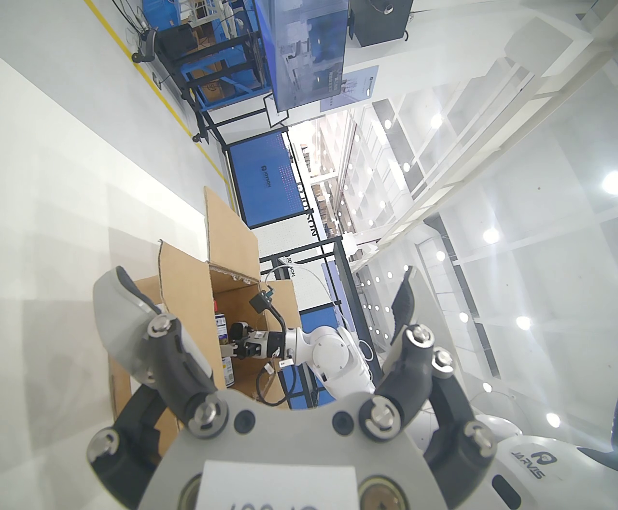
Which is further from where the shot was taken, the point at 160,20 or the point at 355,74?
the point at 355,74

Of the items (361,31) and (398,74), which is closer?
(361,31)

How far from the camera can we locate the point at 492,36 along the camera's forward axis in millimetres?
2845

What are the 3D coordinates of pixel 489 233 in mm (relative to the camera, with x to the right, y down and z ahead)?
(3561, -469, 4082)

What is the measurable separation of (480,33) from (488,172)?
222.7cm

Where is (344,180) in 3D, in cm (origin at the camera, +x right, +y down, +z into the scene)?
(127.0, -201.0, 588.3)

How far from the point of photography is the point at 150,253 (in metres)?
0.45

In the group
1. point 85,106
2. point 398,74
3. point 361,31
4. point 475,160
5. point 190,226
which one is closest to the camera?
point 190,226

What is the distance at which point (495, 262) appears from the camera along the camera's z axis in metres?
4.06

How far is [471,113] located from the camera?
375.7 centimetres

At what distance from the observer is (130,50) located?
1633mm

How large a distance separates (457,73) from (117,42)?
4.41 m

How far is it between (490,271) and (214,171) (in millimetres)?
5033

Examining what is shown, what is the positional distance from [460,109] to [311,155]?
3.05 meters

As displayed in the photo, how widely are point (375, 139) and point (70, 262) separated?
5.67 m

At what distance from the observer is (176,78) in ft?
7.23

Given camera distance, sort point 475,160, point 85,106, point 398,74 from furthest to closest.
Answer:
1. point 475,160
2. point 398,74
3. point 85,106

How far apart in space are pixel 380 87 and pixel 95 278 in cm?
432.5

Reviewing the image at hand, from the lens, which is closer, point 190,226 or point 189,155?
point 190,226

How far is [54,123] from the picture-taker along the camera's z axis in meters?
0.29

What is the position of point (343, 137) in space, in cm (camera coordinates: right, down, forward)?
(109.7, -275.2, 518.9)

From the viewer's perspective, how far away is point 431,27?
2.87 metres

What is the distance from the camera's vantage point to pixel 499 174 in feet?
12.94
